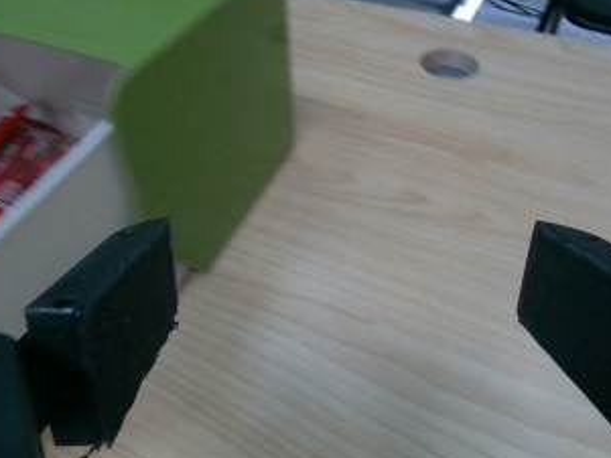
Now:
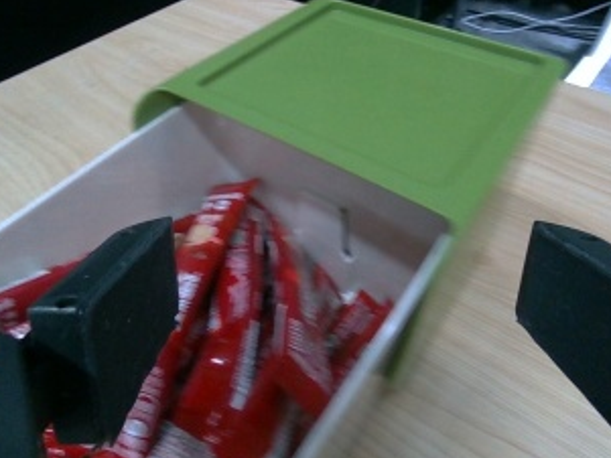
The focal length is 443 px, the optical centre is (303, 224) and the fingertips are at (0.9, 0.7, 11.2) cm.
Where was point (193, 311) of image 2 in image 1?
out of view
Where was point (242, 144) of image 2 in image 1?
[14, 66]
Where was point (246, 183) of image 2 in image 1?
[23, 105]
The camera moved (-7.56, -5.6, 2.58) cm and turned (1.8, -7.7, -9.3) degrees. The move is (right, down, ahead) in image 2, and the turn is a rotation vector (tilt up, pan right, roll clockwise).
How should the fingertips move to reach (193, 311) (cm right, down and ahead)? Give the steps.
Same point in image 1: out of view, so can't triangulate
Depth by eye ≈ 16.5 cm
Right of the camera = (x - centre x) × depth / focal length = (193 - 303) × 16.5 / 443 = -4.1 cm
Down from the camera = (y - centre y) × depth / focal length = (311 - 224) × 16.5 / 443 = 3.2 cm
From the fingertips = (right, down, depth) - fingertips = (-4.1, 3.2, 16.5) - (0.9, 0.7, 11.2) = (-5.0, 2.5, 5.3) cm
Would closing now pinch that exact spot? no
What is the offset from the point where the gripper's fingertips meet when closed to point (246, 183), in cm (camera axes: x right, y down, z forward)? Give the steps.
Same point in image 1: (23, 105)
Lens distortion: small
Corrected for the turn = (23, 105) rotated by (-1.8, 7.7, 9.3) degrees = (121, 92)
Shift in x = 121 - 246 = -125 px
Pixels from centre = 121 - 303 = -182 px
Depth = (focal length × move right - pixels from centre × move ahead) / shift = (443 × (-7.56) - (-182) × 2.58) / (-125) = (-3349.08 - (-469.56)) / (-125) = -2879.52 / (-125) = 23.0 cm
Right of the camera = (x - centre x) × depth / focal length = (246 - 303) × 23.0 / 443 = -3.0 cm
Down from the camera = (y - centre y) × depth / focal length = (183 - 224) × 23.0 / 443 = -2.1 cm
From the fingertips = (right, down, depth) - fingertips = (-3.0, -2.1, 23.0) - (0.9, 0.7, 11.2) = (-3.9, -2.8, 11.8) cm
Would closing now pinch that exact spot? no
